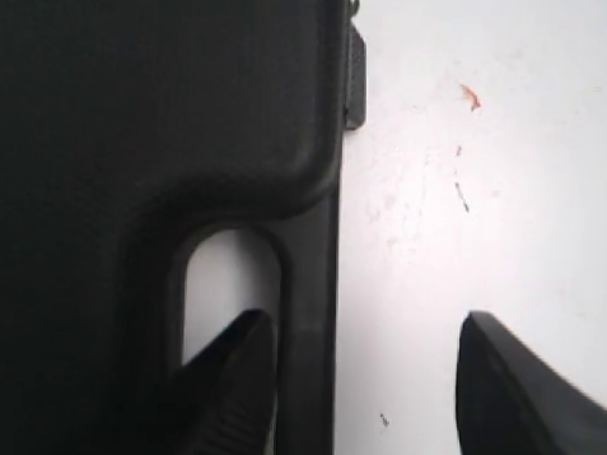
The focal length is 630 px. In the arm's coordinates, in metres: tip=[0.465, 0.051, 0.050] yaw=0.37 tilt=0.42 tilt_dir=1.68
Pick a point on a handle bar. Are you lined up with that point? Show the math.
Handle bar: pixel (307, 356)
Going straight down, the gripper lands at: (348, 361)
Error right in the image ≈ -0.010 m
Error up in the image ≈ 0.002 m
Image right, in the arm's axes = (cos(yaw), sin(yaw)) = (cos(0.37), sin(0.37)) = (0.932, 0.362)
Image up, in the arm's axes = (-sin(yaw), cos(yaw)) = (-0.362, 0.932)
Move = error right × image right + error up × image up = -0.010 × (0.932, 0.362) + 0.002 × (-0.362, 0.932) = (-0.010, -0.002) m
Goal = tip + move = (0.465, 0.051) + (-0.010, -0.002) = (0.455, 0.049) m
Distance to move = √((-0.010)² + (-0.002)²) = 0.010 m
Lined up (within 0.02 m)? 0.010 < 0.02, so yes
